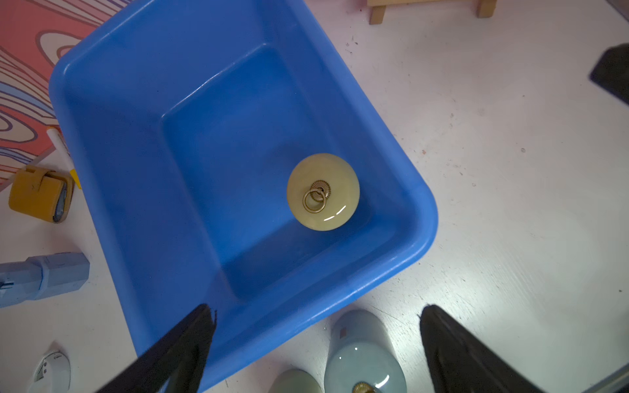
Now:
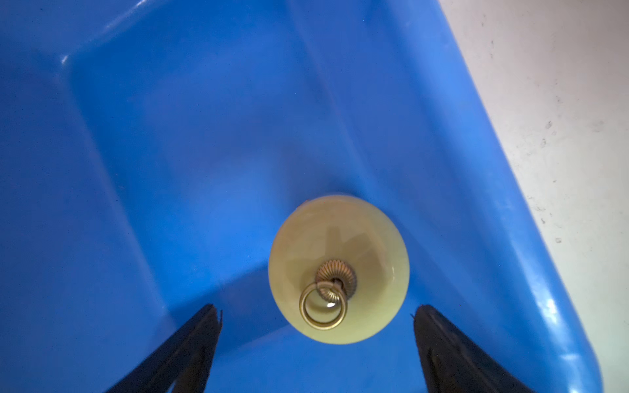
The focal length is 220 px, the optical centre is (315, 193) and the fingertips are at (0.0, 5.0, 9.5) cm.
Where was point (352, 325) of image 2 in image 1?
[331, 212]
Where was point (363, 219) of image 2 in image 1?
[332, 160]
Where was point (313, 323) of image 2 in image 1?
[309, 209]
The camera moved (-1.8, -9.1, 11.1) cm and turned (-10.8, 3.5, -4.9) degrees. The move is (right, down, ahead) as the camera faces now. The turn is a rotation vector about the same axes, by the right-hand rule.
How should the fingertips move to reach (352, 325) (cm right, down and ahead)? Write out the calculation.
Same point in image 1: (331, 212)
Lens distortion: small
Corrected for the turn = (331, 212) rotated by (10.8, -3.5, 4.9) degrees = (318, 171)
Parallax in y = 171 - 325 = -154 px
Pixels from centre = 171 - 193 = -22 px
Depth = (focal length * move down - pixels from centre * move ahead) / parallax = (220 * (-9.1) - (-22) * 11.1) / (-154) = (-2002 - (-244.2)) / (-154) = -1757.8 / (-154) = 11.4 cm
Right of the camera ~ 1.9 cm
Down from the camera ~ 6.4 cm
Offset = (right, down, depth) - fingertips = (1.9, 6.4, 11.4) - (0.0, 5.0, 9.5) = (1.9, 1.4, 1.9) cm
Between the fingers? no
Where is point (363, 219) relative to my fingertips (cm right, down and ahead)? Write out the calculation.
Same point in image 1: (332, 160)
Lens distortion: small
Corrected for the turn = (332, 160) rotated by (10.8, -3.5, 4.9) degrees = (324, 117)
Parallax in y = 117 - 219 = -102 px
Pixels from centre = 117 - 193 = -76 px
Depth = (focal length * move down - pixels from centre * move ahead) / parallax = (220 * (-9.1) - (-76) * 11.1) / (-102) = (-2002 - (-843.6)) / (-102) = -1158.4 / (-102) = 11.4 cm
Right of the camera = (x - centre x) * depth / focal length = (363 - 315) * 11.4 / 220 = 2.5 cm
Down from the camera = (y - centre y) * depth / focal length = (219 - 193) * 11.4 / 220 = 1.3 cm
Offset = (right, down, depth) - fingertips = (2.5, 1.3, 11.4) - (0.0, 5.0, 9.5) = (2.5, -3.7, 1.9) cm
Between the fingers? no
